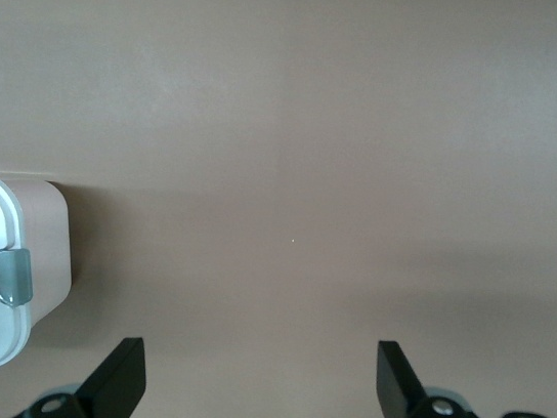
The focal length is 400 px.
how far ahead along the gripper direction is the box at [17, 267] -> 27.4 centimeters
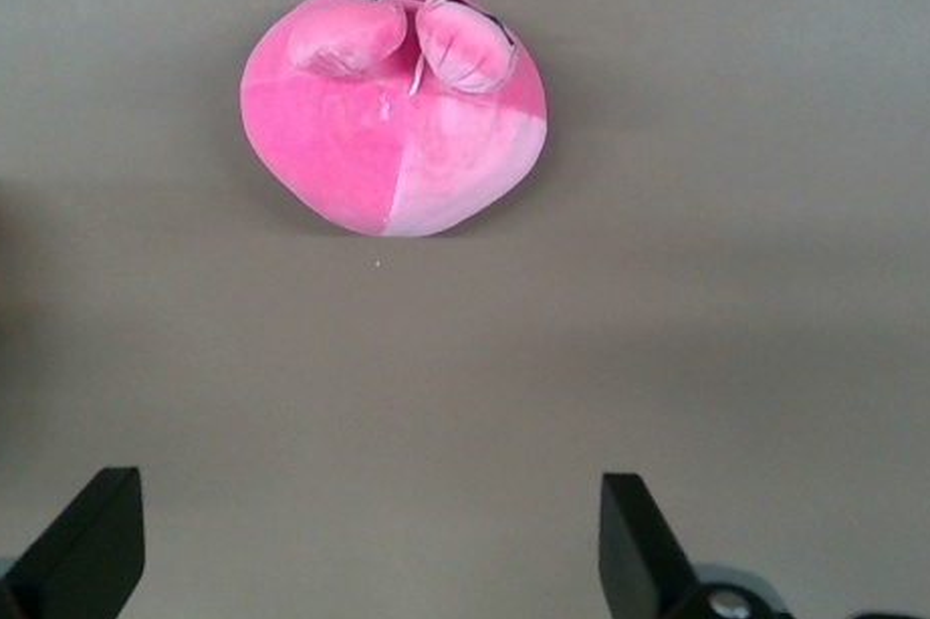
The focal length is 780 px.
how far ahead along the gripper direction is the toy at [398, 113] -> 25.9 centimeters
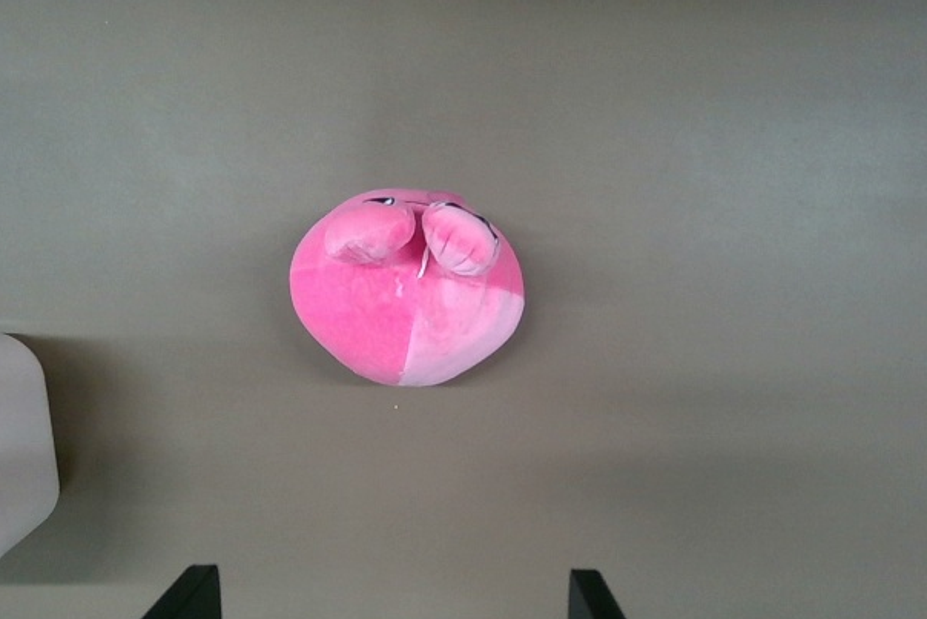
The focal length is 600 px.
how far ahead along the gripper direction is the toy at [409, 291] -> 25.7 centimeters
